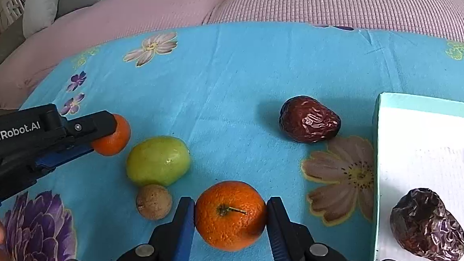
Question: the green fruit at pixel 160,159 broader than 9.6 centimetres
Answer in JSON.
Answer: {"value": false}

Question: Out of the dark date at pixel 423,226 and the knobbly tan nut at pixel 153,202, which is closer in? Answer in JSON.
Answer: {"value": "dark date"}

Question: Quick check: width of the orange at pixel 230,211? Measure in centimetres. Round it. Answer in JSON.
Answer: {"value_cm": 3}

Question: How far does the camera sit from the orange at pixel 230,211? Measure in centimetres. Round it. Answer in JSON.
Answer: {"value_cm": 11}

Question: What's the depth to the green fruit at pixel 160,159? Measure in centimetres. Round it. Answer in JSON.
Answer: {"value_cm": 17}

